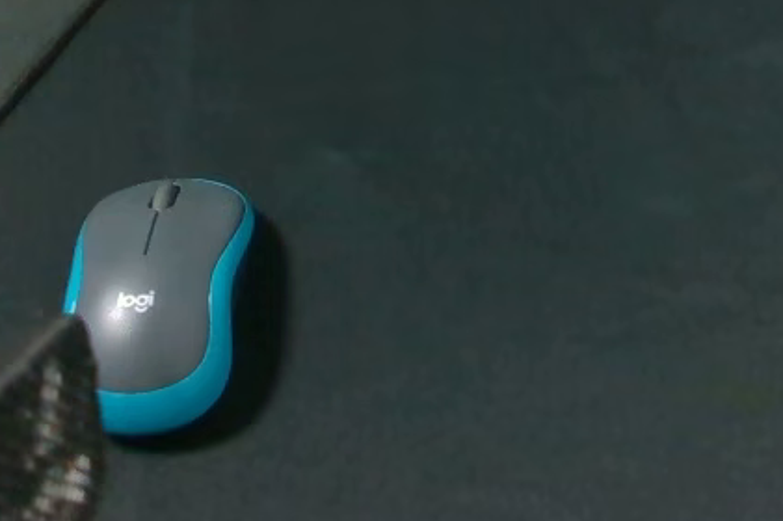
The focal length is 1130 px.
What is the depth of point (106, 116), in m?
0.454
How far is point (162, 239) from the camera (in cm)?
38.0
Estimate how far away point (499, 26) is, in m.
0.492
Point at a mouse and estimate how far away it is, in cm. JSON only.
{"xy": [160, 293], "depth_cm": 36.5}
